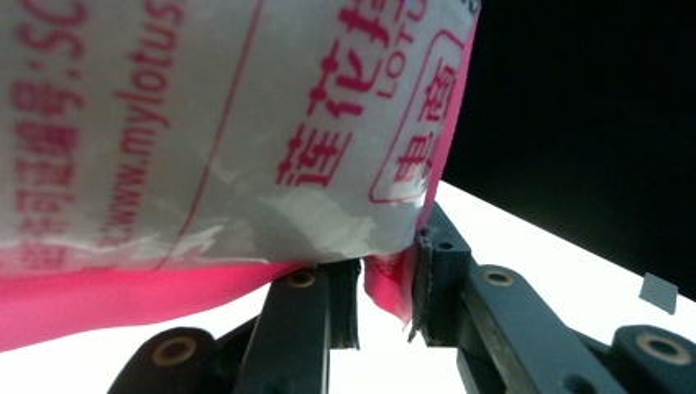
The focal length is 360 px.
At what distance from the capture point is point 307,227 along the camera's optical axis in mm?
62

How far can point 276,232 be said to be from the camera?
0.199 feet

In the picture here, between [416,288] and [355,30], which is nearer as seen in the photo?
[355,30]

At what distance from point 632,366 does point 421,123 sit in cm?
5.0

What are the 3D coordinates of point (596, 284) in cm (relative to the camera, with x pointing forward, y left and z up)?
(24.0, -16.8, -5.9)

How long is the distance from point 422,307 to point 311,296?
1.09 inches

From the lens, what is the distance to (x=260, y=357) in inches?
2.12

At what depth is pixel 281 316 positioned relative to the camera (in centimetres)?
6.3

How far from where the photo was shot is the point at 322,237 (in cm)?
6.6

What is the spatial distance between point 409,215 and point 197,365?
4.6 centimetres

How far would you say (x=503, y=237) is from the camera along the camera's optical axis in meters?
0.270

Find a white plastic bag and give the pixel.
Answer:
[206, 123]

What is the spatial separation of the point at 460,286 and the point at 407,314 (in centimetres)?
1.7

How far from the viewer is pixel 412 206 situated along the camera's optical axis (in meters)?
0.072

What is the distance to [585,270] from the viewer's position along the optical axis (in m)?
0.252

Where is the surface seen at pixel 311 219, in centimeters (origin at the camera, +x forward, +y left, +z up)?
(6.1, 0.6, -0.4)

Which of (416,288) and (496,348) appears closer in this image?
(496,348)
